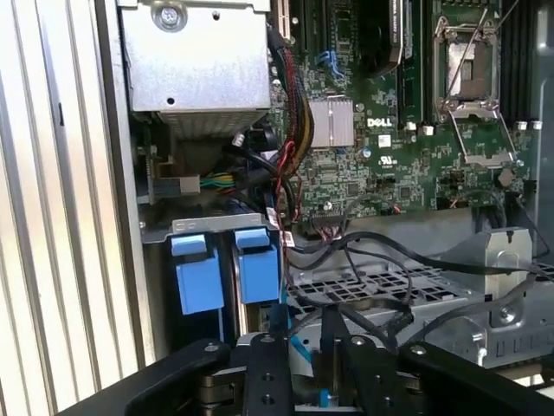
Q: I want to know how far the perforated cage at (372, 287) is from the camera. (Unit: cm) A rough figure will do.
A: 32 centimetres
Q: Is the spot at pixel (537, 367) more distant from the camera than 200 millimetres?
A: yes
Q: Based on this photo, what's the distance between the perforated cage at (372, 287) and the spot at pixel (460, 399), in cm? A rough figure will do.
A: 23 centimetres
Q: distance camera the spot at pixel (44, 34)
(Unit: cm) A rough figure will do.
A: 27 centimetres
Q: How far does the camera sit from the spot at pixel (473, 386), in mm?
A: 88 millimetres
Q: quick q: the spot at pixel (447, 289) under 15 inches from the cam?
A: yes
